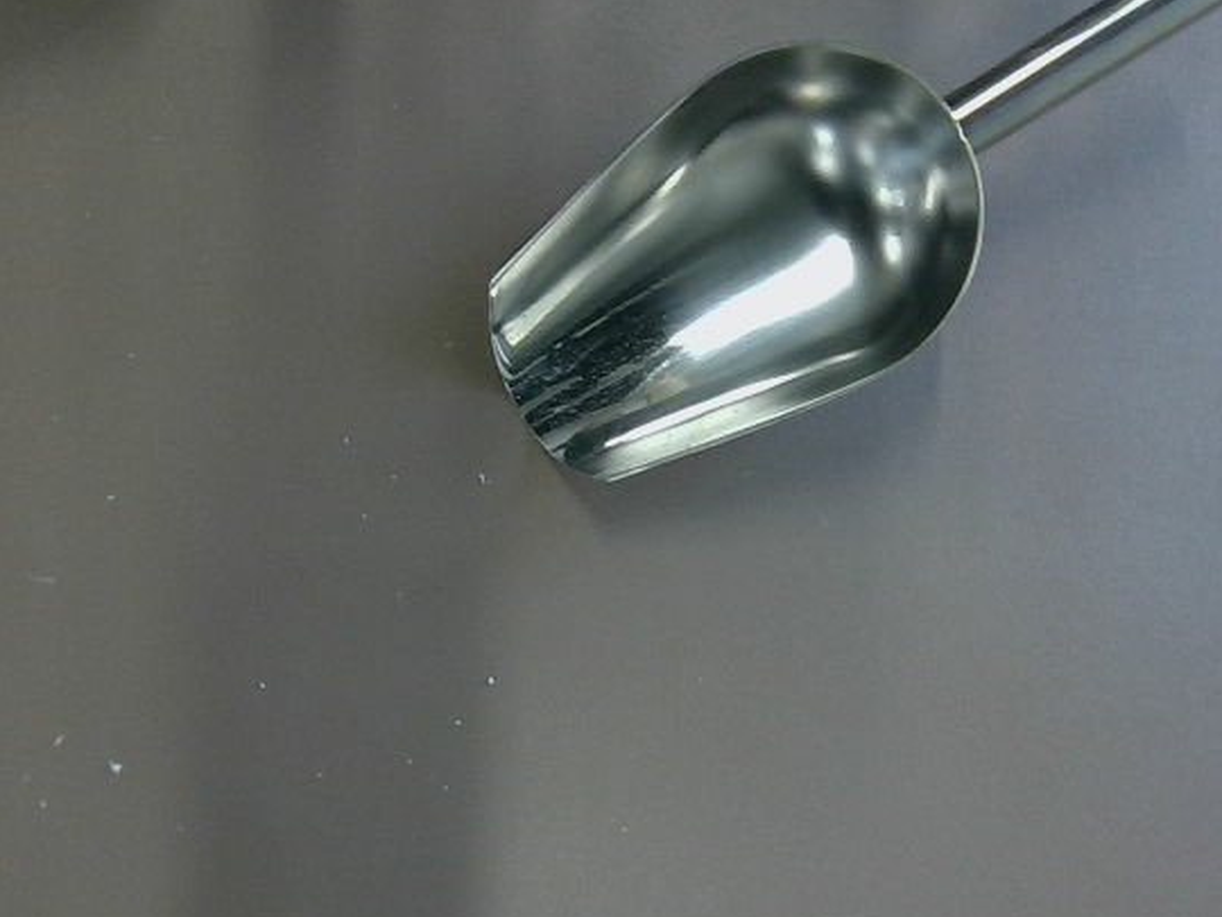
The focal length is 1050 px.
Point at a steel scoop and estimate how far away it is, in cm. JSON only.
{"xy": [741, 256], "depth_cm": 30.6}
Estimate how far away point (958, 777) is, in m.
0.326
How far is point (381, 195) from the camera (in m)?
0.330
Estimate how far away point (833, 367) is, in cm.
30.4
